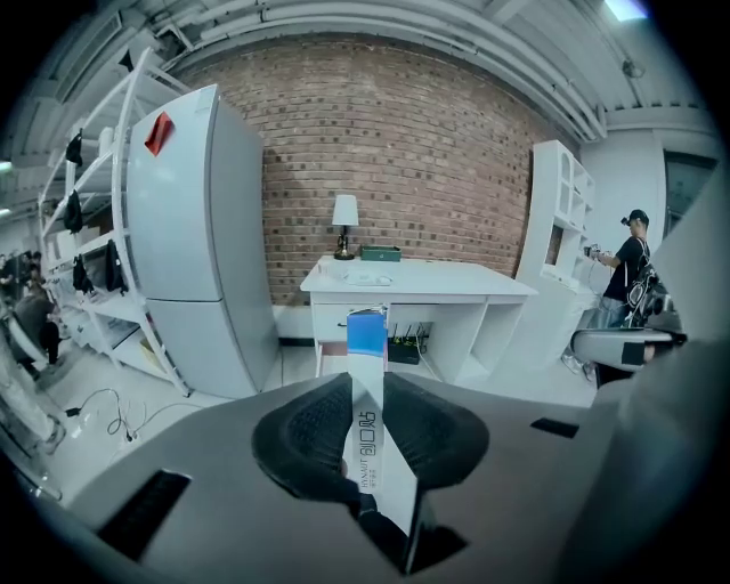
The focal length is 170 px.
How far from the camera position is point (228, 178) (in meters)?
0.571

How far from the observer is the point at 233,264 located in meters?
0.708

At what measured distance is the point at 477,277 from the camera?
0.935 meters

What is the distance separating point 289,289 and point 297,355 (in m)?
0.539

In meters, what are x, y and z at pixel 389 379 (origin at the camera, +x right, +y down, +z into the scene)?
(0.015, 0.056, 0.100)

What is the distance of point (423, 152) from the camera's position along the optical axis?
1.007m

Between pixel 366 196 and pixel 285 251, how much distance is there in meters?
0.686

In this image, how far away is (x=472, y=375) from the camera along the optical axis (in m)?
1.070

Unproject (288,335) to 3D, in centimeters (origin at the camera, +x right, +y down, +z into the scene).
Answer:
(-66.0, 39.3, 137.1)

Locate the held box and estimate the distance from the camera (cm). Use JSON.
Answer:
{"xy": [366, 388], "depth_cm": 10.5}

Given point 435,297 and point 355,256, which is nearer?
point 435,297

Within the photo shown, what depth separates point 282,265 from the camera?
119.0 cm

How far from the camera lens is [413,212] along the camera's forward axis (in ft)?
3.830

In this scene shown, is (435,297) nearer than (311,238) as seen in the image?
Yes

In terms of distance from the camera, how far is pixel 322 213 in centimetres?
110.0

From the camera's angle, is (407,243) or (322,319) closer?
(322,319)

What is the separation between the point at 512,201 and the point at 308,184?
1.752m

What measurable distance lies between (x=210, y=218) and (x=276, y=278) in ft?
2.430
